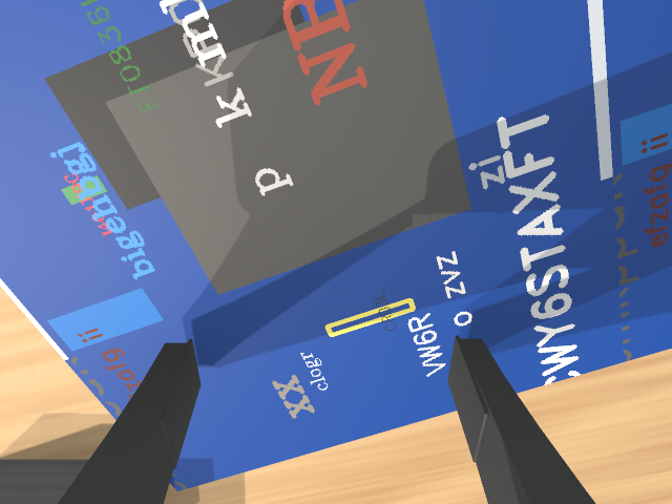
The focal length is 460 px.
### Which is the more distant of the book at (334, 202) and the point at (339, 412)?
The point at (339, 412).

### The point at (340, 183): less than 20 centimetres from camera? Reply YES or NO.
YES.

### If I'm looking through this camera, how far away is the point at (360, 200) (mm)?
103 millimetres.

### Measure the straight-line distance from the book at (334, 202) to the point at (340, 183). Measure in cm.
0.5 centimetres.

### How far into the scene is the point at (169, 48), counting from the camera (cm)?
8.6 centimetres.

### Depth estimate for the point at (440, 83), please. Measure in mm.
92 millimetres.

